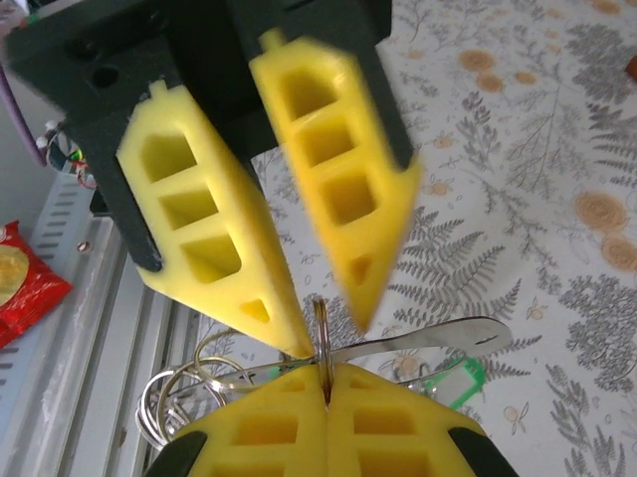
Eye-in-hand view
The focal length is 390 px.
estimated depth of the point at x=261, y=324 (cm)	8.3
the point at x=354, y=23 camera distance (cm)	8.0
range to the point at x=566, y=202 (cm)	32.3
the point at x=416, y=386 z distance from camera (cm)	25.0
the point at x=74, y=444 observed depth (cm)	24.1
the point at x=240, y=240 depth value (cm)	8.2
